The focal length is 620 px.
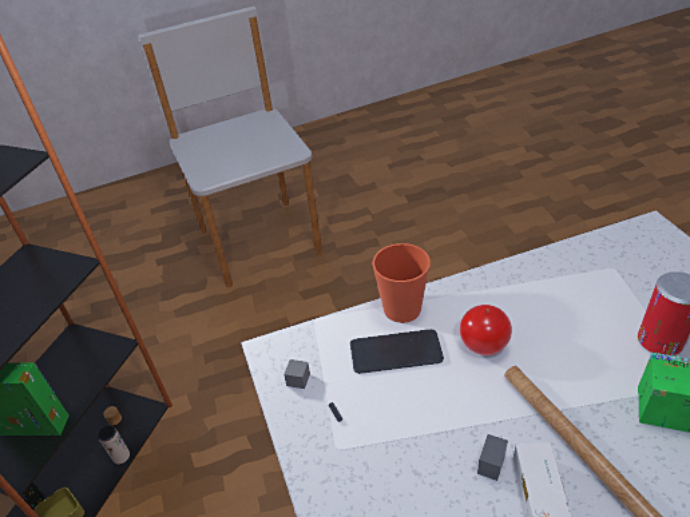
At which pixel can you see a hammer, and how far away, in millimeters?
[625,492], 768 millimeters

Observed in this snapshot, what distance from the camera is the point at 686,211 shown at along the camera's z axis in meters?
2.502

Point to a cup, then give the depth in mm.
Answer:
(401, 293), 980 mm

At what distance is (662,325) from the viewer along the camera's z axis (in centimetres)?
90.8

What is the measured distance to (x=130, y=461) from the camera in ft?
6.015

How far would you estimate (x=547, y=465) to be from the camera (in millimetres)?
789

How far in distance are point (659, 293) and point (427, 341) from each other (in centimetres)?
34.5

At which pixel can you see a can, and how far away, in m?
[671,313], 0.887 m

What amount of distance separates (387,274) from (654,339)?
421 mm

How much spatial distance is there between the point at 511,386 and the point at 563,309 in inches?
7.51

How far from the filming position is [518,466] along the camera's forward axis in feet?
2.652

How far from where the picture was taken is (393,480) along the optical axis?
2.722 feet

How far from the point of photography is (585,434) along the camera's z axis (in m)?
0.859

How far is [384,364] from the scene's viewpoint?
0.968 metres

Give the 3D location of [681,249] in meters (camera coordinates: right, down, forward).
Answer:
(0.604, -0.016, 1.123)

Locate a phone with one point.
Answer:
[396, 352]

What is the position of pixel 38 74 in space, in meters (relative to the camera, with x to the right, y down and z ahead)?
(-1.282, -0.769, 2.598)
